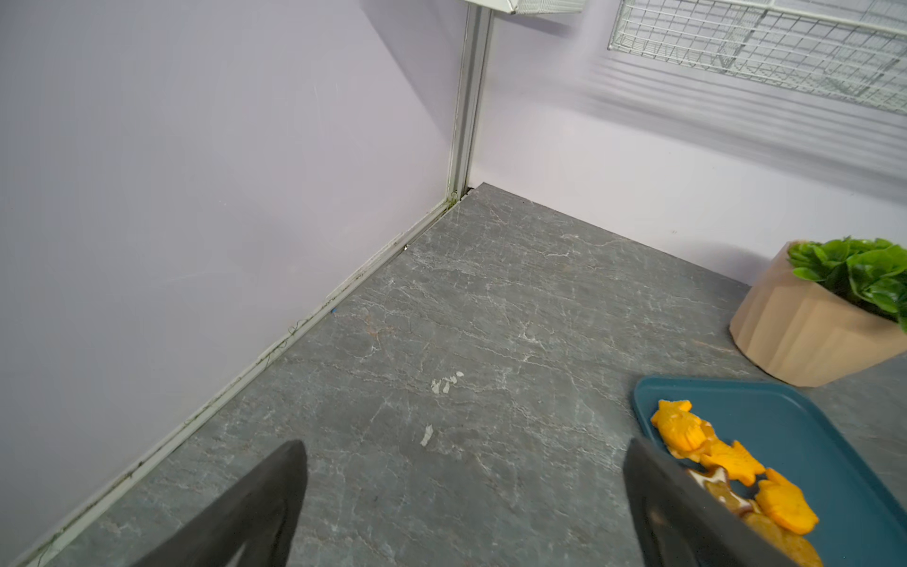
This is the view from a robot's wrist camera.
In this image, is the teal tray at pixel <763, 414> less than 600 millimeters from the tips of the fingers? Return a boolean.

true

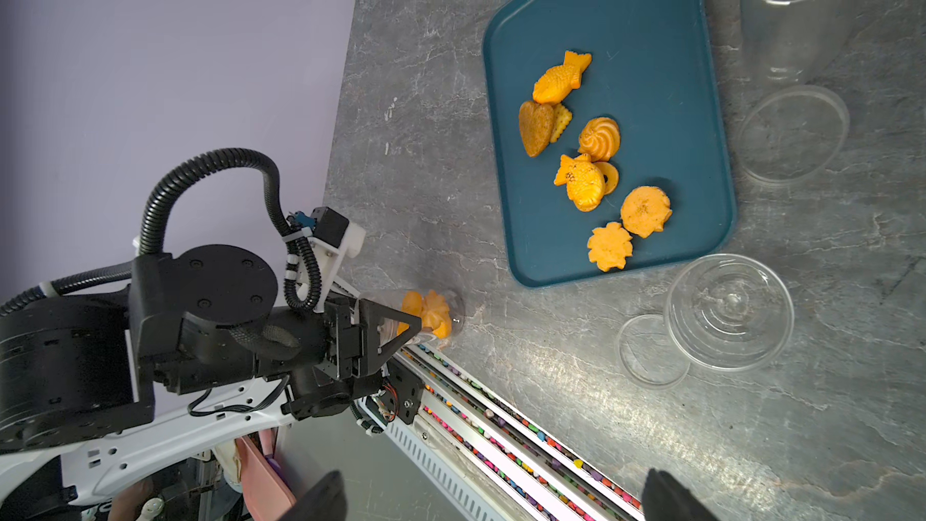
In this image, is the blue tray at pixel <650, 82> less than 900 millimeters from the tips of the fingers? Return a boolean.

true

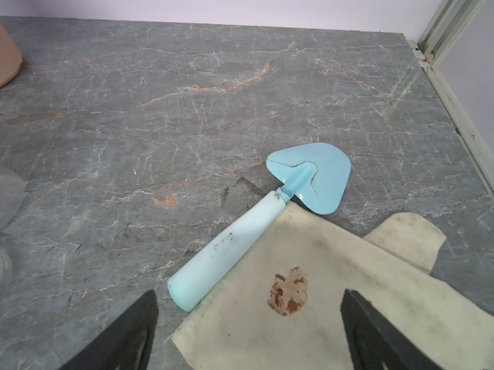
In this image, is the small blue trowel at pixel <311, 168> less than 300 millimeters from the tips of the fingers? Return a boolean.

true

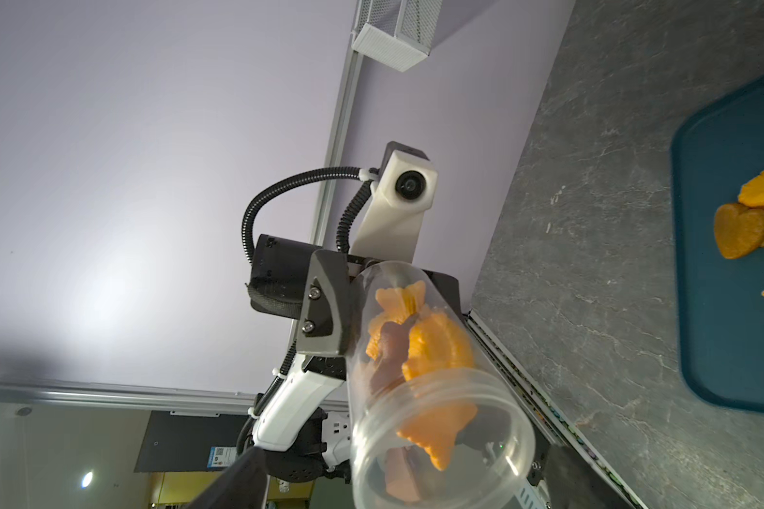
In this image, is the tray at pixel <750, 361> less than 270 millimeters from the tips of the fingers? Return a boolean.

false

